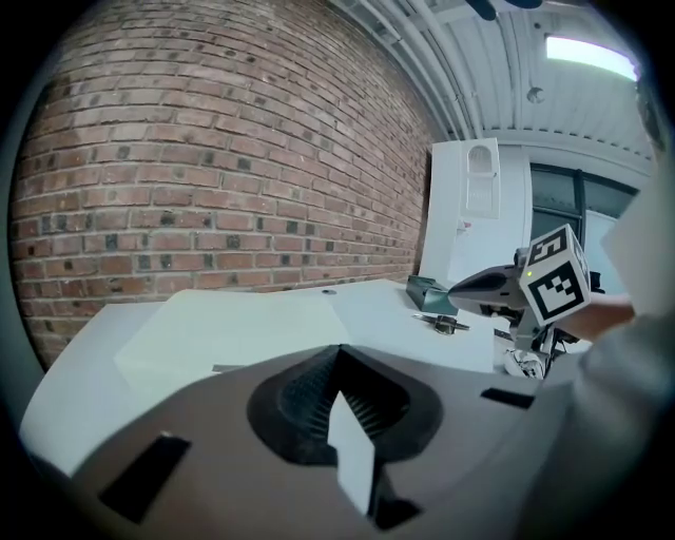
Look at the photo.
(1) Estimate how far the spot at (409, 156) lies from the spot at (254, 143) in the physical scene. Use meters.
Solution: 1.057m
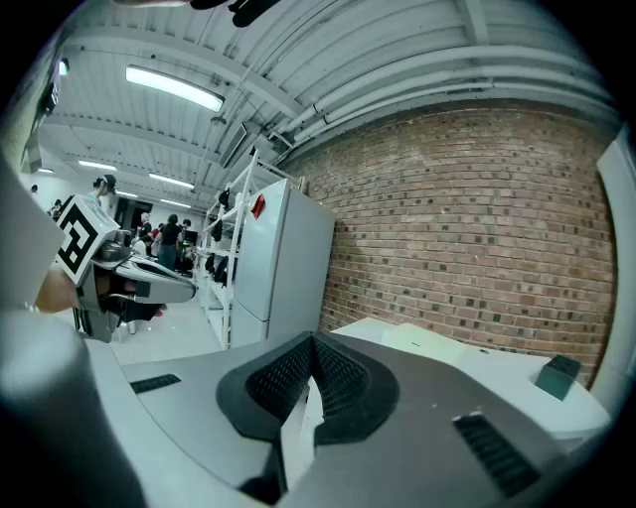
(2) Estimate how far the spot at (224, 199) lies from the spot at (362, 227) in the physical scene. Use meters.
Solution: 1.561m
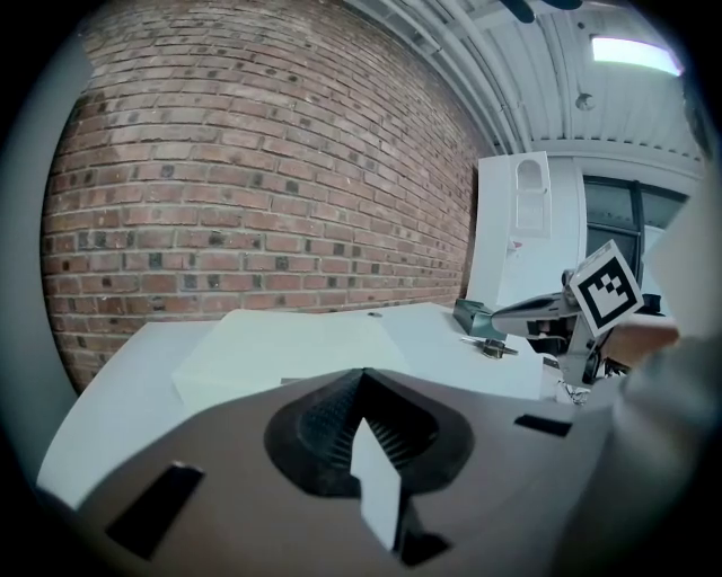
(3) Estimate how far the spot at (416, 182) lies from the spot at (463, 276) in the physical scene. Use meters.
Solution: 0.886m
